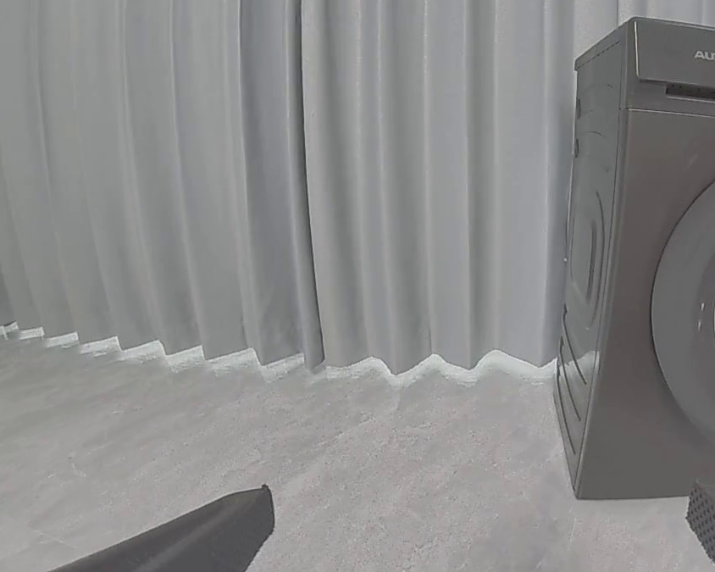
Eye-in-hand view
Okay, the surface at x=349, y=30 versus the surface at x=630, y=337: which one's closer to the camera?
the surface at x=630, y=337
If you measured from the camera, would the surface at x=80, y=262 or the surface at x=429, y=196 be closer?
the surface at x=429, y=196
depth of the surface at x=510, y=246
1.098 metres
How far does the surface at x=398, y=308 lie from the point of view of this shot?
1.194 metres
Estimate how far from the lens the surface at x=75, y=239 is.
1.403 metres
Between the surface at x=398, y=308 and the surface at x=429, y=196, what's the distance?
0.314 metres
